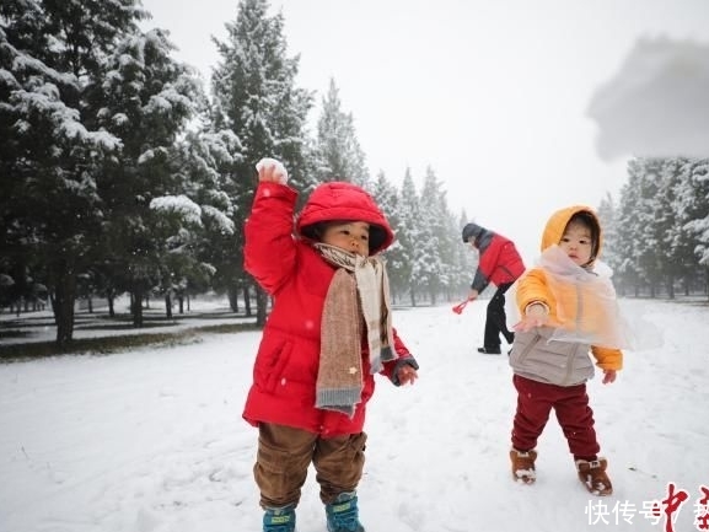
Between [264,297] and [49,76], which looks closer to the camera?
[49,76]

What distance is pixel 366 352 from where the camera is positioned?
249cm

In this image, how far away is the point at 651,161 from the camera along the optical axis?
37315 mm

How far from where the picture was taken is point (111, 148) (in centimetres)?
965

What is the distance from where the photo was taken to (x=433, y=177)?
54294 millimetres

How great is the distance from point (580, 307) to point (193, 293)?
31162 mm

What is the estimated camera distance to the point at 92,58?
1196cm

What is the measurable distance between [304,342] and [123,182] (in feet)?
37.0

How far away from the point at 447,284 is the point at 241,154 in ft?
126

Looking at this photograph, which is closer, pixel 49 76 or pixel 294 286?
pixel 294 286

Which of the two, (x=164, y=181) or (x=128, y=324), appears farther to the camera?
(x=128, y=324)

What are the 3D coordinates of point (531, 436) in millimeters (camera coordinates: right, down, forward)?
(1403, 1350, 2989)

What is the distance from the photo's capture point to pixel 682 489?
9.18 ft

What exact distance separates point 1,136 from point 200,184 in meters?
4.88

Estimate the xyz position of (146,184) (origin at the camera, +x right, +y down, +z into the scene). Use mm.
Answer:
(-5777, -2271, 11230)

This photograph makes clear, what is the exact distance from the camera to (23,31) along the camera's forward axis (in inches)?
439

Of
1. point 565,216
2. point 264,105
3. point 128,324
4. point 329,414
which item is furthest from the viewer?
point 128,324

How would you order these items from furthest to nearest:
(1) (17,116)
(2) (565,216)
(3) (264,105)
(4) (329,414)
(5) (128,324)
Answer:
(5) (128,324) > (3) (264,105) > (1) (17,116) > (2) (565,216) > (4) (329,414)

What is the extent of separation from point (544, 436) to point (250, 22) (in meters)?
18.7

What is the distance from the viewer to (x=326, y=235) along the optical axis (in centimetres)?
251

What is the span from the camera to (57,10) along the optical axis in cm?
1140

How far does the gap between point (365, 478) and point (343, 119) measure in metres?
35.1

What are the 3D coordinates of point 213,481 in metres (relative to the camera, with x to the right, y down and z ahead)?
(-1.16, 1.79, 3.30)
